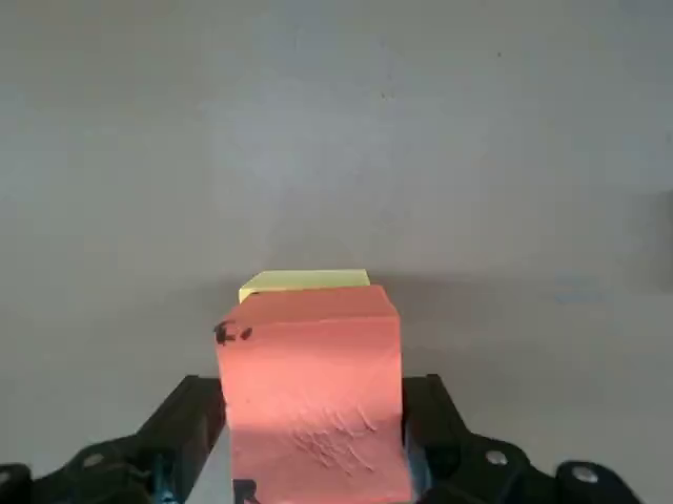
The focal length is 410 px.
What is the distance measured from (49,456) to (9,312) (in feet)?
0.311

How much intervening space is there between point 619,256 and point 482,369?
107mm

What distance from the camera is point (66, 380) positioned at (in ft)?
0.822

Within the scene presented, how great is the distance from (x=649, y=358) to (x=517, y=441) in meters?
0.096

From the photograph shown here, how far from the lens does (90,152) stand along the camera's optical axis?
23.7 centimetres

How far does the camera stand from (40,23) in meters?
0.230

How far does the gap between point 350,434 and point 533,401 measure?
185 mm

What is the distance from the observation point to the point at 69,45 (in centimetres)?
23.1

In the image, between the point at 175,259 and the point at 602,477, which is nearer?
the point at 602,477

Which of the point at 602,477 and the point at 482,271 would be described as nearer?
the point at 602,477

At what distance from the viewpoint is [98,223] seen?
0.241 meters

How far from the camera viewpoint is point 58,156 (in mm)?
237

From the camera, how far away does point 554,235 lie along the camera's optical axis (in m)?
0.242

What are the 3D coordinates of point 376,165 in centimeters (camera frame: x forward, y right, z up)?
(23.8, 2.2, 5.3)

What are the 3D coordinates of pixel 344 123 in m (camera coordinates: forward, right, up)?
(0.235, 0.003, 0.077)

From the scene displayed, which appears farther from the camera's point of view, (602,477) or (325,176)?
(325,176)

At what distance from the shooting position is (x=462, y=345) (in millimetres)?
249

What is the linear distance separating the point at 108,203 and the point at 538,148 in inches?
10.07

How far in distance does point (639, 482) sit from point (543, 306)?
134mm

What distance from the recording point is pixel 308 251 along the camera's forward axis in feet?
0.797

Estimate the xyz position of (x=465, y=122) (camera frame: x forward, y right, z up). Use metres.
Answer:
(0.235, 0.073, 0.078)
